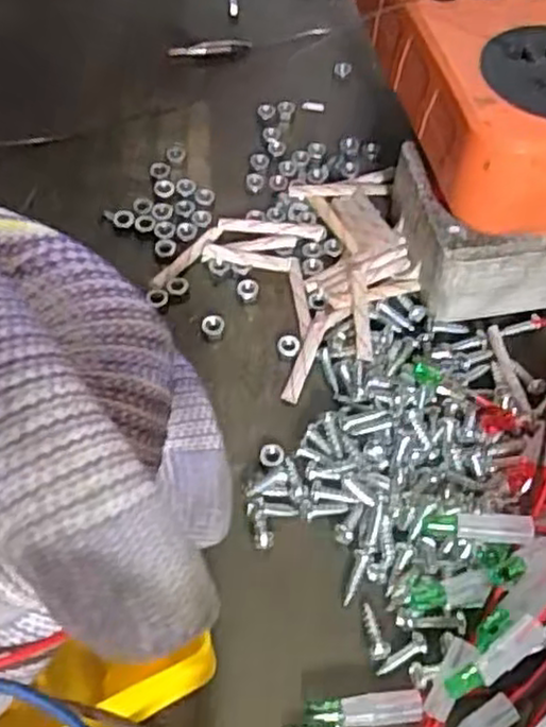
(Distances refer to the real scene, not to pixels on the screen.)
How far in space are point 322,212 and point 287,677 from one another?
146 mm

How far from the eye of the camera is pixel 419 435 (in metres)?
0.203

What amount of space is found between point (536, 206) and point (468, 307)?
0.135 feet

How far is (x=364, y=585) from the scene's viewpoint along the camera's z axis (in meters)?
0.193

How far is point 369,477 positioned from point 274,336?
54 mm

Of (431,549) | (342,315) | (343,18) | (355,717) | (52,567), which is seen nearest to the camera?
(52,567)

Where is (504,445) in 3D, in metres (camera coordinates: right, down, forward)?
(0.064, 0.022, 0.203)

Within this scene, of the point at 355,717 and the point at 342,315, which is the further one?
the point at 342,315

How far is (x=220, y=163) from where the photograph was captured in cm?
27.2

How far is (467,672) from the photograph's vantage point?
0.554 ft

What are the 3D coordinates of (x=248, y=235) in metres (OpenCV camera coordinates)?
(-0.008, -0.042, 0.249)

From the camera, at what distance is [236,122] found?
0.931 ft

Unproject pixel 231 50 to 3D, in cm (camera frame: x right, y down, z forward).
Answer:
(-1.6, -12.4, 30.1)

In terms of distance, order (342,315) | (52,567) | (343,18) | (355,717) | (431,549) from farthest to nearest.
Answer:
1. (343,18)
2. (342,315)
3. (431,549)
4. (355,717)
5. (52,567)

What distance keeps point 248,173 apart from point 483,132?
0.342 ft

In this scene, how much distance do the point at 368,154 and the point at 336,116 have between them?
1.08 inches

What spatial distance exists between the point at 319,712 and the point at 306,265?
13.4 centimetres

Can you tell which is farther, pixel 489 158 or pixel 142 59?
pixel 142 59

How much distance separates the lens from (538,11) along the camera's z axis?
0.690 ft

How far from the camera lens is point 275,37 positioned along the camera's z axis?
310 mm

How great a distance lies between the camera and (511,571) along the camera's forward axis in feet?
0.579

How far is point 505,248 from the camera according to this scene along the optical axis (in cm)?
21.0
